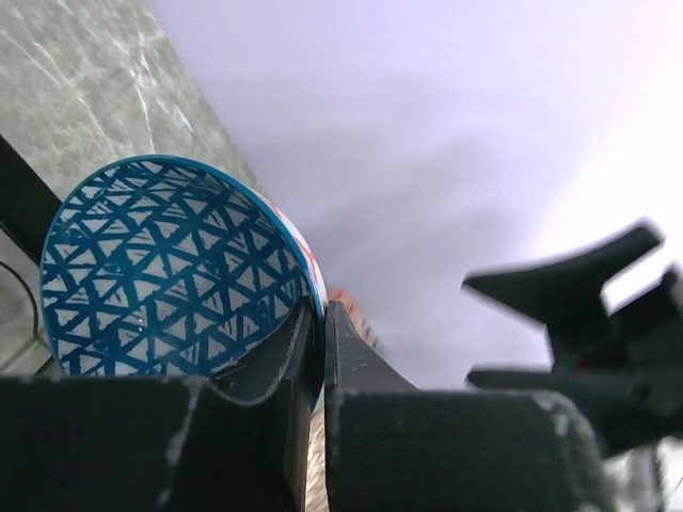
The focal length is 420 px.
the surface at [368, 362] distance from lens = 0.09 meters
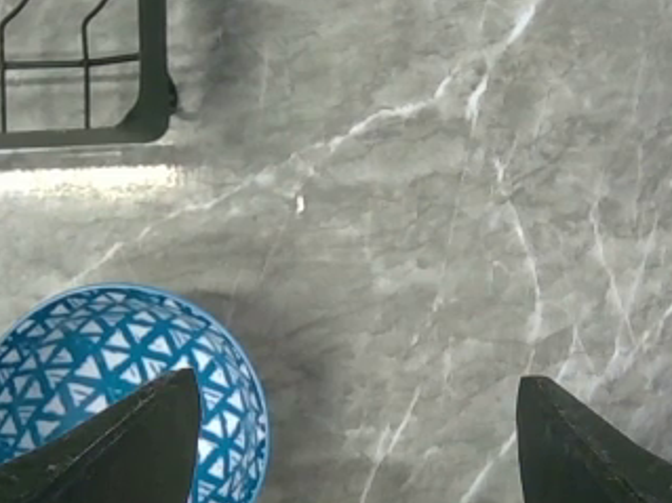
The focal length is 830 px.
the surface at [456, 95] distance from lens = 0.37 meters
